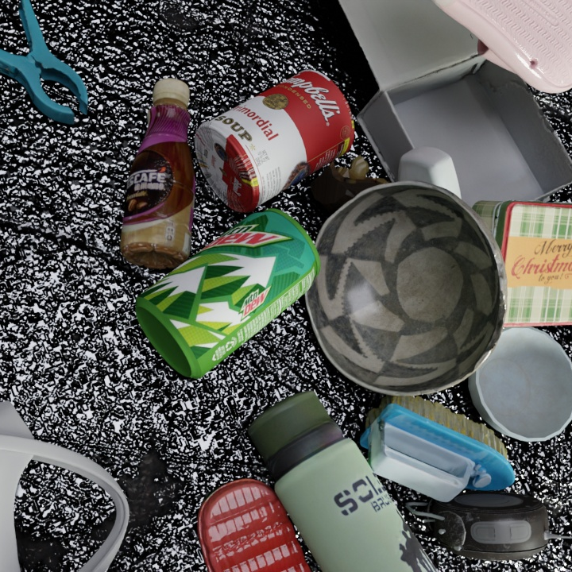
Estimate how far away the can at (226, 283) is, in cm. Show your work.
Edges: (154, 348), (307, 232)
True span ~ 16.0 cm
Span in the image = sqrt((307 - 154)**2 + (348 - 232)**2) = 192 px
Focal length ~ 730 px
Distance from the camera = focal length * true span / span in the image = 730 * 16.0 / 192 = 60.8 cm
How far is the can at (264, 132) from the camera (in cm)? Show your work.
Edges: (205, 178), (348, 104)
True span ~ 14.4 cm
Span in the image = sqrt((348 - 205)**2 + (178 - 104)**2) = 161 px
Distance from the camera = focal length * true span / span in the image = 730 * 14.4 / 161 = 65.3 cm
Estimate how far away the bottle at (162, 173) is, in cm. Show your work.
Edges: (169, 78), (152, 269)
True span ~ 16.6 cm
Span in the image = sqrt((169 - 152)**2 + (269 - 78)**2) = 192 px
Distance from the camera = focal length * true span / span in the image = 730 * 16.6 / 192 = 63.1 cm
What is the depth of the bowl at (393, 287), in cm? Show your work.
Edges: (405, 182), (405, 395)
True span ~ 18.4 cm
Span in the image = 395 - 182 = 213 px
Distance from the camera = focal length * true span / span in the image = 730 * 18.4 / 213 = 63.1 cm
